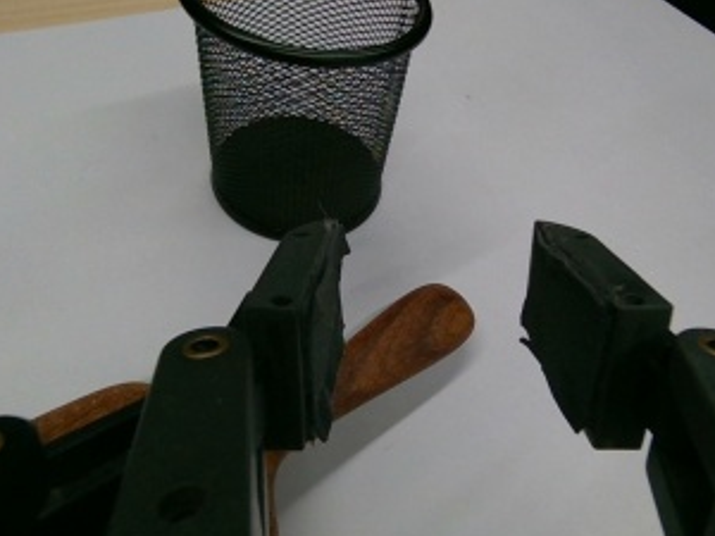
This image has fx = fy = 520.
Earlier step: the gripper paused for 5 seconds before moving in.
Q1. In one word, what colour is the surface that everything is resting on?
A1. White

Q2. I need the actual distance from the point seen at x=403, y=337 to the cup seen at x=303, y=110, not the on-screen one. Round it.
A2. Roughly 9 centimeters.

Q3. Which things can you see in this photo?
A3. A mesh holder, brown wooden pieces and gripper fingers

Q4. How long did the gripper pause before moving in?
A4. 5 seconds

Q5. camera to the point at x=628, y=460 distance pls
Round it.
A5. Roughly 20 centimeters.

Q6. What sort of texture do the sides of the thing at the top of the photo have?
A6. Its sides are a fine see-through mesh with a crisscross pattern.

